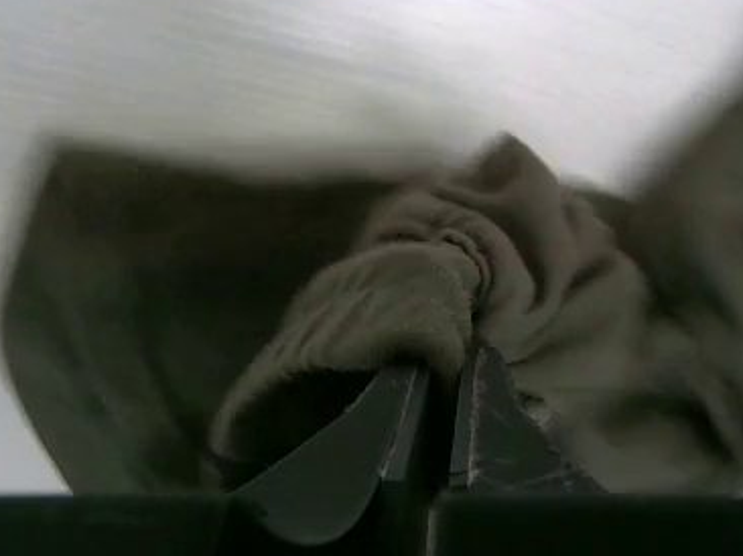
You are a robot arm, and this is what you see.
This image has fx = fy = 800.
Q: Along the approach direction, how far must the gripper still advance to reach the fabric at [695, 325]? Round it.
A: Approx. 10 centimeters
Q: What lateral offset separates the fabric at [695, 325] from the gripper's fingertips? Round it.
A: Right by 9 centimeters
